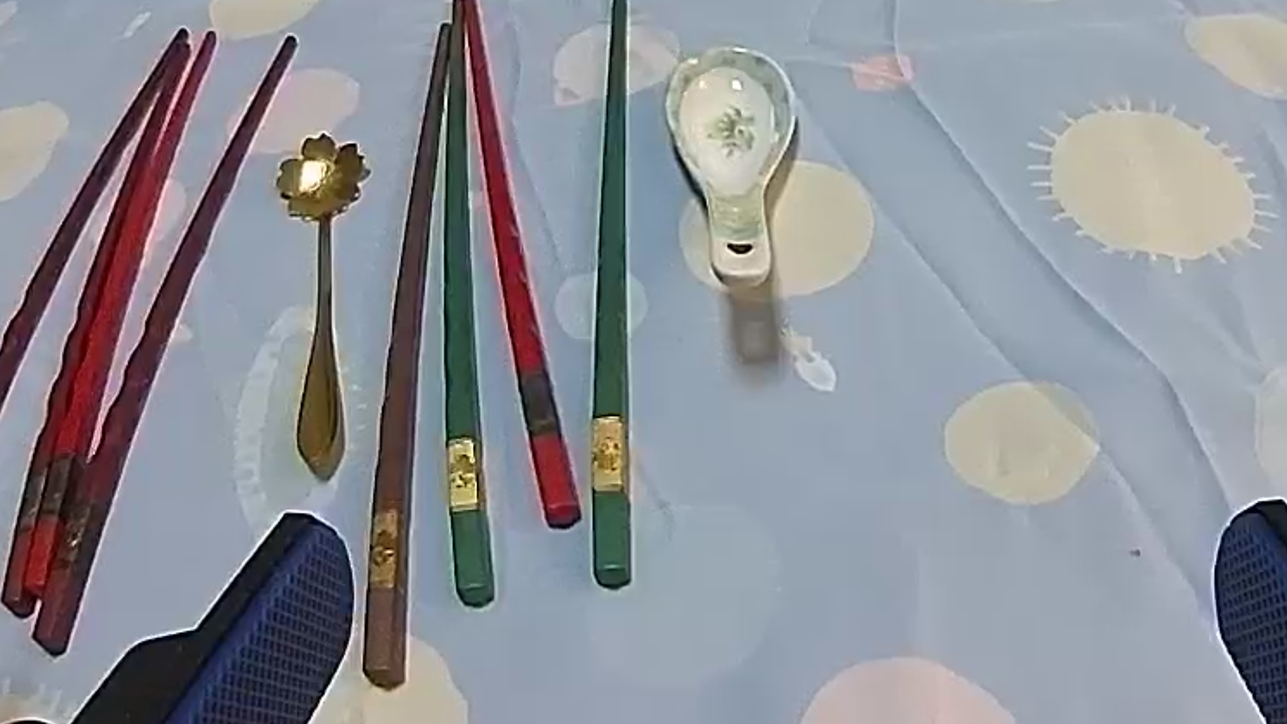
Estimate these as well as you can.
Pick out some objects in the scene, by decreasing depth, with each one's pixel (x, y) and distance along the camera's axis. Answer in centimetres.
- white ceramic spoon: [731, 114], 31.5 cm
- gold flower spoon: [325, 178], 29.4 cm
- red chopstick: [78, 427], 23.2 cm
- green chopstick: [469, 524], 21.5 cm
- red chopstick: [83, 520], 21.2 cm
- brown wooden chopstick: [387, 569], 20.6 cm

